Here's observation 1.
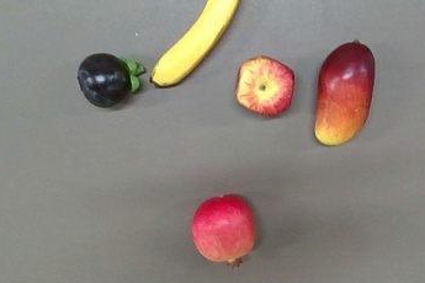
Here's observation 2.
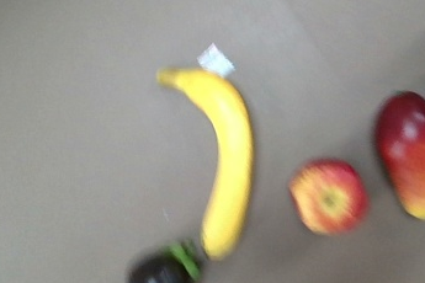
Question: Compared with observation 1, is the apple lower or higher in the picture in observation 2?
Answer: lower

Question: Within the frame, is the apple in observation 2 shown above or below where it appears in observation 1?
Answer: below

